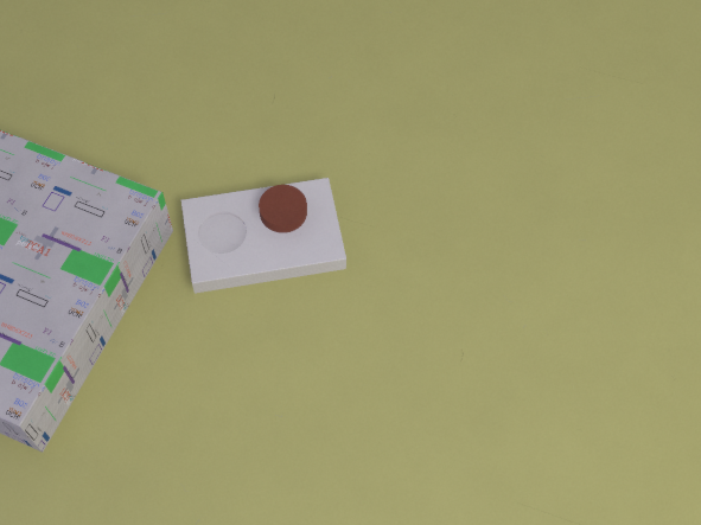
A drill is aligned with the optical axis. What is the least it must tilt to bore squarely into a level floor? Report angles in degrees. 28°
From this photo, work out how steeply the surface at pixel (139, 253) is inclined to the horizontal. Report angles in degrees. 90°
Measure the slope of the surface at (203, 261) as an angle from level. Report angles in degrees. 0°
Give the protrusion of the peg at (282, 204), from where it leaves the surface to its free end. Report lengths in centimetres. 1.1 centimetres
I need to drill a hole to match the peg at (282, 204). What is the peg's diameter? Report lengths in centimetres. 3.8 centimetres
